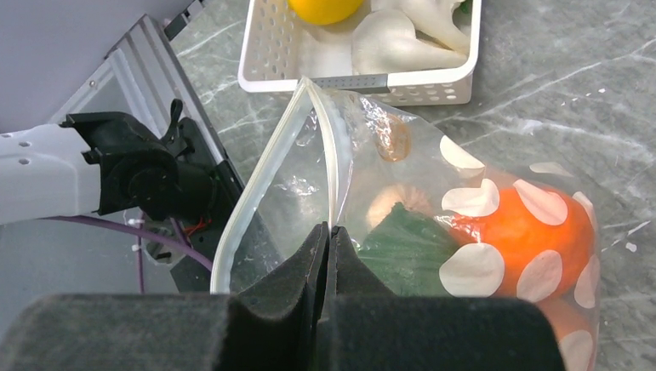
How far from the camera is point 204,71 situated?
0.484m

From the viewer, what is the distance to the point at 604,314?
10.51 inches

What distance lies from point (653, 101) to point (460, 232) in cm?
22.8

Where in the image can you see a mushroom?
[391,204]

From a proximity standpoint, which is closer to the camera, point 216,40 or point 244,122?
point 244,122

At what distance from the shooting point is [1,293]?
57.3 centimetres

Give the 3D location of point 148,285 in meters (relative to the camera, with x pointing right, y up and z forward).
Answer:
(-0.216, -0.121, 0.453)

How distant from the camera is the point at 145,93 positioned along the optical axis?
1.701 ft

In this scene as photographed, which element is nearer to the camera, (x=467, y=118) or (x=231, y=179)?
(x=467, y=118)

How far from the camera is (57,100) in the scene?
592 millimetres

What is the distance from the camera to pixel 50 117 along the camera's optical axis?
607 mm

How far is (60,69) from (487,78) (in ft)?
1.925

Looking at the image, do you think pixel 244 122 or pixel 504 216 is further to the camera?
pixel 244 122

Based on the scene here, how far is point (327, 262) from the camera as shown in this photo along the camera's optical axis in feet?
0.346

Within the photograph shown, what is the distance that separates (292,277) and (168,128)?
437mm

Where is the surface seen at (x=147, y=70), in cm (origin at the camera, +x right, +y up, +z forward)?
(-25.2, 16.1, 52.5)

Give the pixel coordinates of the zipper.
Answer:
(257, 189)

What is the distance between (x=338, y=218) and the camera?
14.3 centimetres

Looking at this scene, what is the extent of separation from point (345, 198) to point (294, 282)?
2.70 inches
